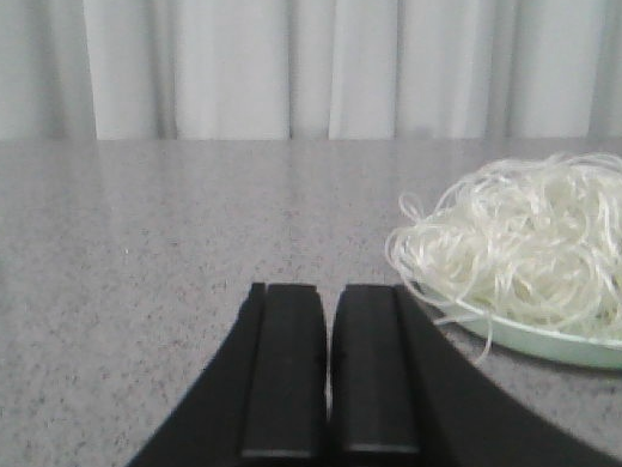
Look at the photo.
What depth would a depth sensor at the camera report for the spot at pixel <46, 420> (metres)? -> About 0.257 m
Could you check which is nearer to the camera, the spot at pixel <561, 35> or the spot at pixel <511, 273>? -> The spot at pixel <511, 273>
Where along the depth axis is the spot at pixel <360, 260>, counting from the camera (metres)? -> About 0.397 m
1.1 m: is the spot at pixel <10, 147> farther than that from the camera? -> No
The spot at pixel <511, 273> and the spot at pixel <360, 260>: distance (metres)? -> About 0.110 m
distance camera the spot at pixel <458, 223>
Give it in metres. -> About 0.367 m
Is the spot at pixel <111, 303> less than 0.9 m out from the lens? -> Yes
